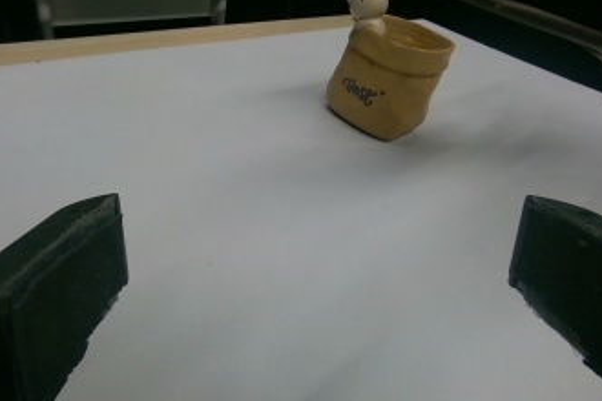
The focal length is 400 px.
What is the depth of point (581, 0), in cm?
108.5
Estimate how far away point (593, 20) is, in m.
1.079
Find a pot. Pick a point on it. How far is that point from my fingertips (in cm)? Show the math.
Where the fingertips would meet: at (316, 208), depth ≈ 11.4 cm
Pot: at (389, 77), depth ≈ 29.0 cm
Ahead = object depth - fingertip depth = 29.0 - 11.4 = 17.6 cm
Right of the fingertips ≈ 6.9 cm
Down from the fingertips ≈ -8.5 cm
Straight-line distance = √(ahead² + right² + down²) = √(17.6² + 6.9² + (-8.5)²) = 20.7 cm
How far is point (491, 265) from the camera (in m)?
0.232
